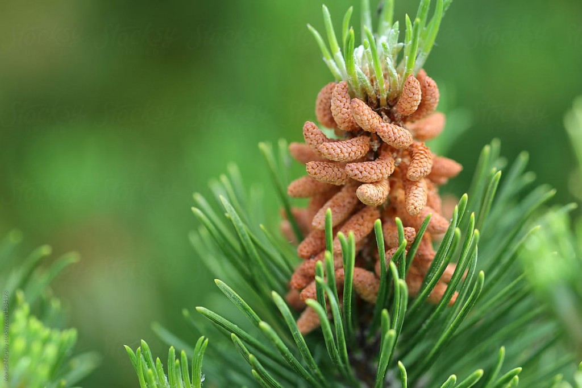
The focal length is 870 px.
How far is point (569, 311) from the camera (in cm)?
17.7
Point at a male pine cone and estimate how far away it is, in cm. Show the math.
Pixel: (370, 186)
Edges: (310, 331), (421, 70)
Size in the image = sqrt((421 - 310)**2 + (331 - 70)**2) = 284 px
Physical size ~ 5.2 cm
Distance from the camera = focal length * physical size / size in the image = 870 * 5.2 / 284 = 15.9 cm
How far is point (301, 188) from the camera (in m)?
0.17
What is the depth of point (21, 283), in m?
0.18
